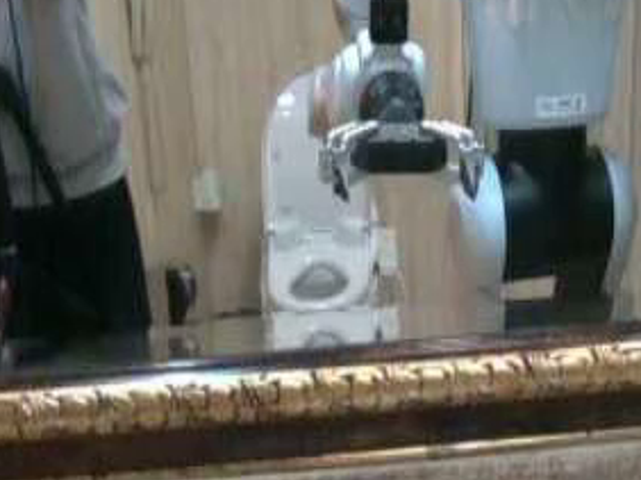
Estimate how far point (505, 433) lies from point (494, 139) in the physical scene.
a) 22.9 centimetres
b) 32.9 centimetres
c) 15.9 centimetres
a
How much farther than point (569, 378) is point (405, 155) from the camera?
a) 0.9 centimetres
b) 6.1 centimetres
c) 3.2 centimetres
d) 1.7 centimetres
b
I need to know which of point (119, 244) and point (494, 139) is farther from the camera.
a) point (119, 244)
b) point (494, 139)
a
